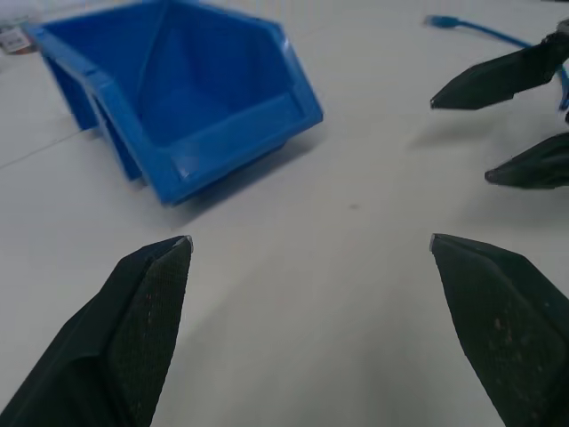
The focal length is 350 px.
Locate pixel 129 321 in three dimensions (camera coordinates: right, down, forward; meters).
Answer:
(-0.028, 0.019, 0.063)

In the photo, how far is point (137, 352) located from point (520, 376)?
0.07 m

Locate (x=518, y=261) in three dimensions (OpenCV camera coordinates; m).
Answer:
(0.050, 0.010, 0.073)

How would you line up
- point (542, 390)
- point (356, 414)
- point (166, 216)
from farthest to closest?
point (166, 216)
point (356, 414)
point (542, 390)

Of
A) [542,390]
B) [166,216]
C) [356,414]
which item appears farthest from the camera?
[166,216]

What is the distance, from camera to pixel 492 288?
0.07m

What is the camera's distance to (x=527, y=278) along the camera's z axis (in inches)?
2.68

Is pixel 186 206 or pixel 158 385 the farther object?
pixel 186 206

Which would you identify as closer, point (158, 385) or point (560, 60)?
point (158, 385)

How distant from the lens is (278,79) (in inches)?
9.35

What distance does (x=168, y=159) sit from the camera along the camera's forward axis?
0.18 meters

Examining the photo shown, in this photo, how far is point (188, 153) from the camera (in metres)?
0.19

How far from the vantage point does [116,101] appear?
178 mm

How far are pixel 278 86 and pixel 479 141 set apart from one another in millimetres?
144

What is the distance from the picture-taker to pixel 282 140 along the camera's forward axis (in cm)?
21.7

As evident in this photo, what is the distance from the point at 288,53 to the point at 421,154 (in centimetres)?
11.0

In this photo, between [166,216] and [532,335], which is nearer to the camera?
[532,335]

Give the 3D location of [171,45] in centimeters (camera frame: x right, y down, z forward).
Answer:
(-9.8, -14.7, 30.1)

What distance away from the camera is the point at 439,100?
22.3 cm

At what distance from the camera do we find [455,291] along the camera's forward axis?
9.0cm

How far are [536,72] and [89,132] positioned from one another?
0.32 m

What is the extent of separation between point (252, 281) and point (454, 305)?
0.10 meters
